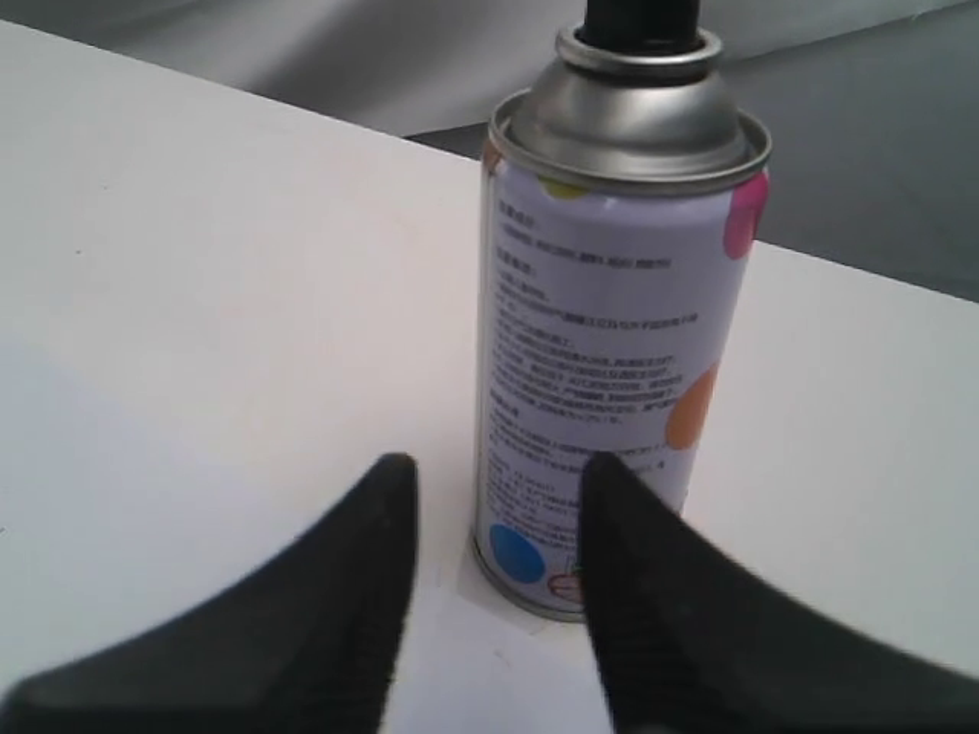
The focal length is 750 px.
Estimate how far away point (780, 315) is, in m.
0.338
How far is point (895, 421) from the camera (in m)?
0.284
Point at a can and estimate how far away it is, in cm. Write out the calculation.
Pixel: (612, 338)
Edge pixels: (477, 307), (731, 313)
Span in pixels = sqrt((731 - 477)^2 + (313 - 307)^2) = 254 px
True span ≈ 5.6 cm
Distance from the camera = focal length * true span / span in pixels = 750 * 5.6 / 254 = 16.5 cm
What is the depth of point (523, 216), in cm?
14.7
